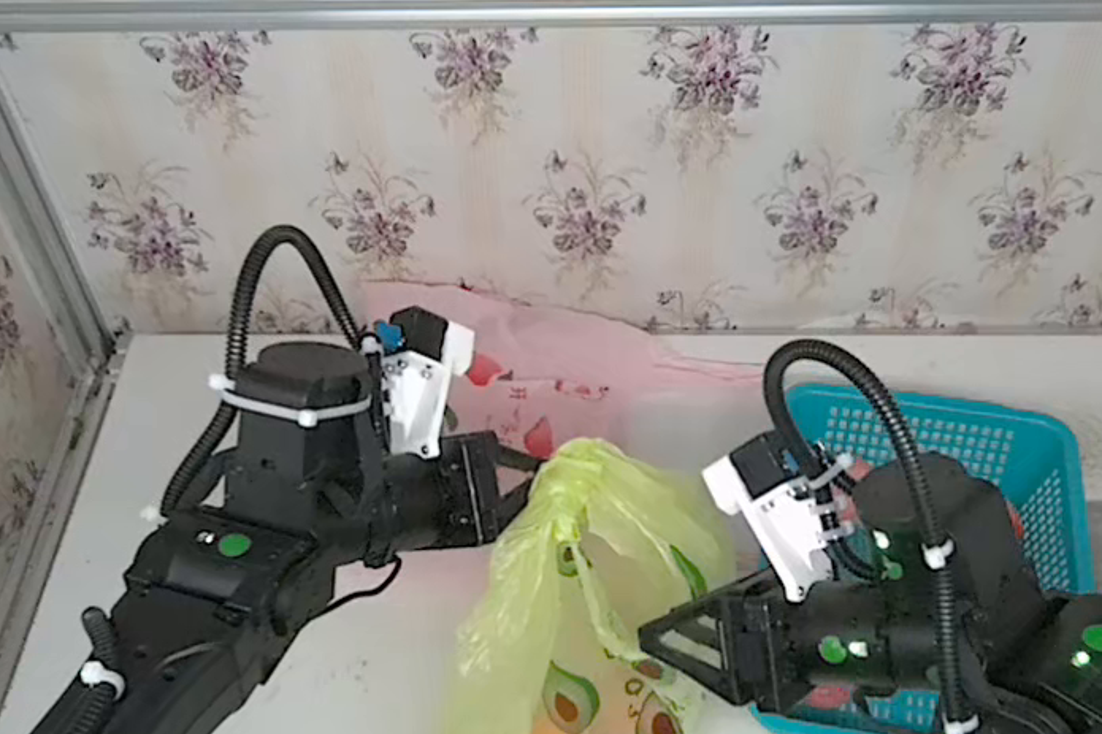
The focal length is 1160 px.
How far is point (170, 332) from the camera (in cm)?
122.9
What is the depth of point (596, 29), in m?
1.016
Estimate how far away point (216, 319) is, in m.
1.231
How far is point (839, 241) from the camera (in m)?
1.186
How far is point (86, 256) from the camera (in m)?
1.160
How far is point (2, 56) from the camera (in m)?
1.005
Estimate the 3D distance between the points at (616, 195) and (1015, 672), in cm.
72.6
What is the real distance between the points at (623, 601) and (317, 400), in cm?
29.7
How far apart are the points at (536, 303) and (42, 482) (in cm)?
52.6
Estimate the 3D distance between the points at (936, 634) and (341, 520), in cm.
31.5
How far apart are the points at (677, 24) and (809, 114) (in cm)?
15.3
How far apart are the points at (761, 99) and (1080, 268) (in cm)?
40.7
